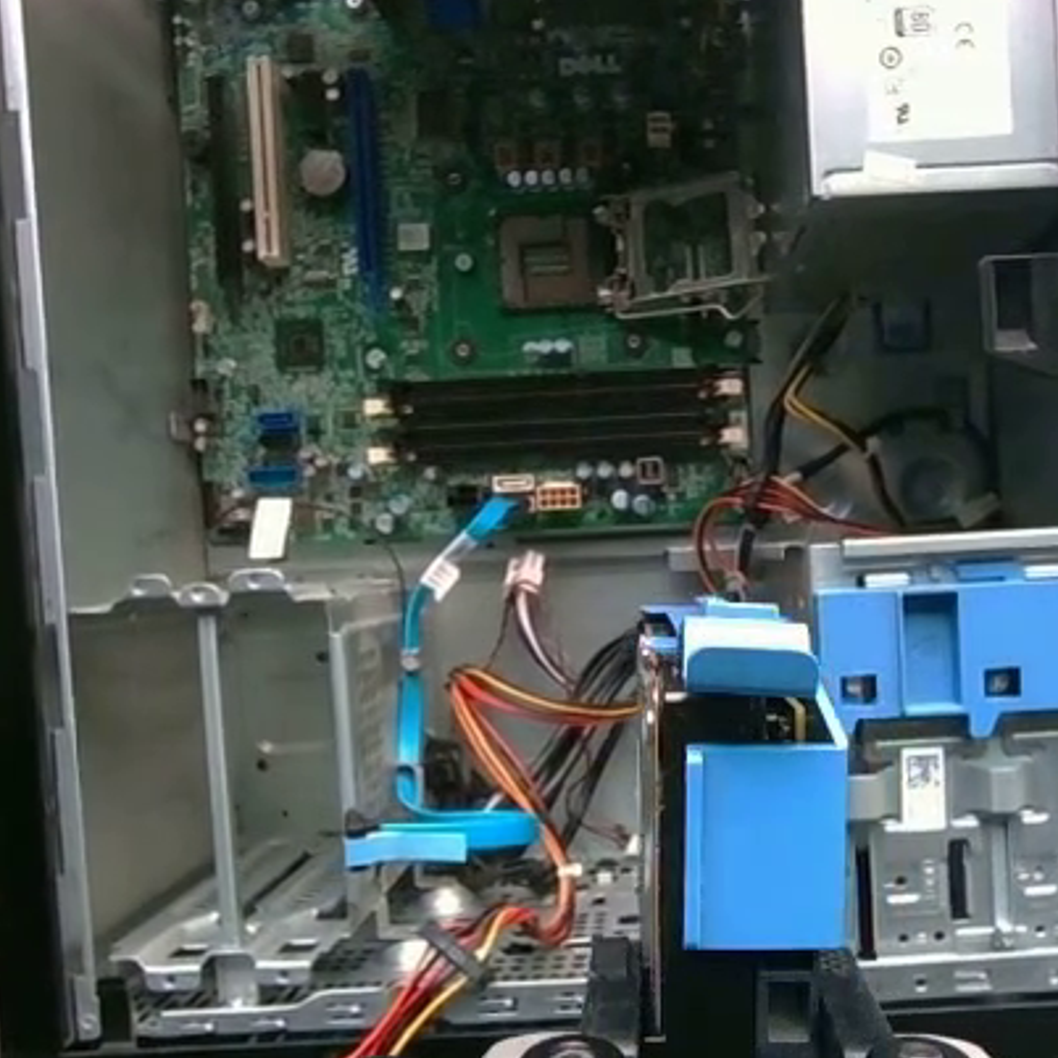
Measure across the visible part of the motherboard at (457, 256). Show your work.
Physical span ≈ 24.6 cm
Endpoints: (189, 262), (755, 250)
Span in pixels = sqrt((755 - 189)^2 + (262 - 250)^2) = 566 px
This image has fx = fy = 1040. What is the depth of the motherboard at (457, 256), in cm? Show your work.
Distance from the camera = focal length * physical span / span in pixels = 1040 * 24.6 / 566 = 45.2 cm
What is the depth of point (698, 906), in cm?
12.4
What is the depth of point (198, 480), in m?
0.458
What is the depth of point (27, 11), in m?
0.353
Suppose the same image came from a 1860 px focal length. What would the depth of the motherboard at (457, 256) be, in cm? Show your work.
Distance from the camera = focal length * physical span / span in pixels = 1860 * 24.6 / 566 = 80.8 cm
